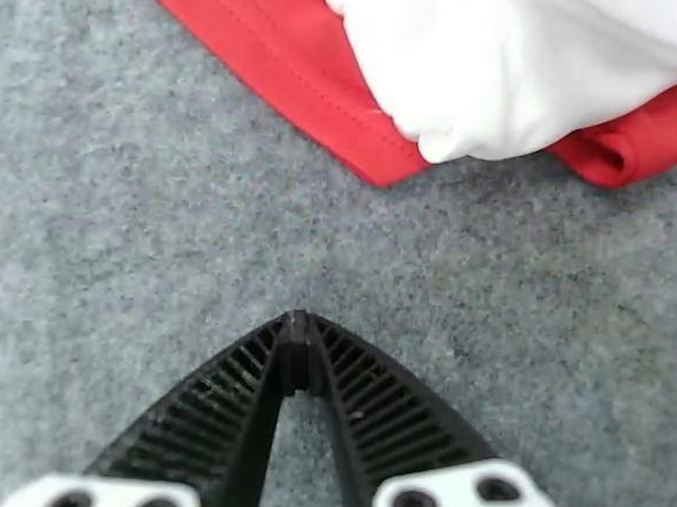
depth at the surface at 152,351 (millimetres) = 129
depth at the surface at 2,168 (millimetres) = 136
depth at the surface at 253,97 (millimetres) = 137
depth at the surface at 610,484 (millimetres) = 129
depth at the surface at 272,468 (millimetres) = 128
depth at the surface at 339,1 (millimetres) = 137
